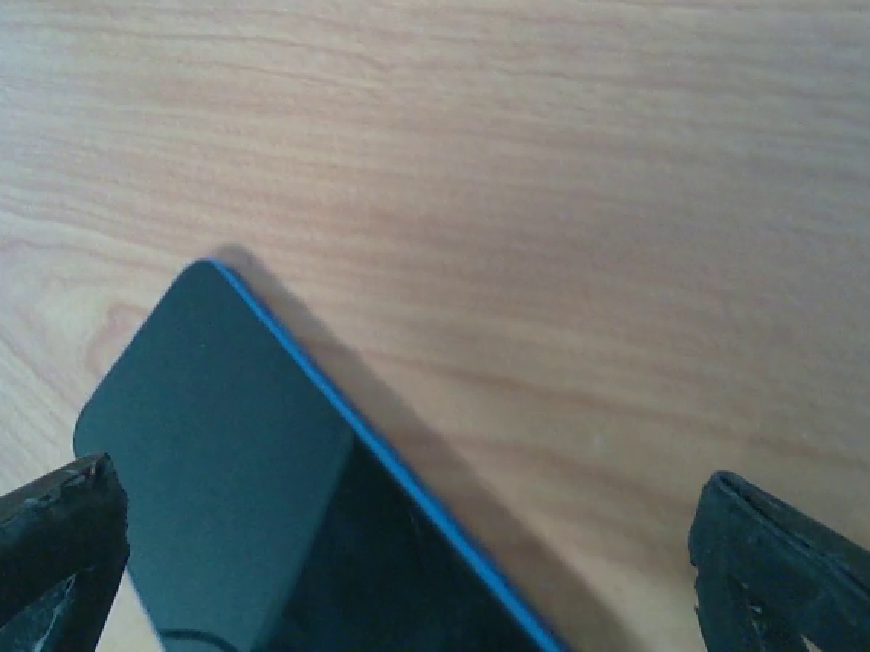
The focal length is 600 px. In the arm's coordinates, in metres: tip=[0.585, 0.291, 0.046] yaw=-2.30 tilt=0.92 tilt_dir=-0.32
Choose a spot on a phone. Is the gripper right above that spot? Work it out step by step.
Phone: at (286, 533)
Where the gripper would land: (475, 486)
Gap right in the picture ≈ -0.042 m
Gap up in the picture ≈ -0.009 m
Picture right, in the arm's axes = (cos(yaw), sin(yaw)) = (cos(-2.30), sin(-2.30)) = (-0.666, -0.746)
Picture up, in the arm's axes = (-sin(yaw), cos(yaw)) = (0.746, -0.666)
Move = gap right × picture right + gap up × picture up = -0.042 × (-0.666, -0.746) + (-0.009) × (0.746, -0.666) = (0.021, 0.037) m
Target = tip + move = (0.585, 0.291) + (0.021, 0.037) = (0.606, 0.328) m
Distance to move = √(0.021² + 0.037²) = 0.043 m
Lined up (within 0.02 m)? 0.043 ≥ 0.02, so no
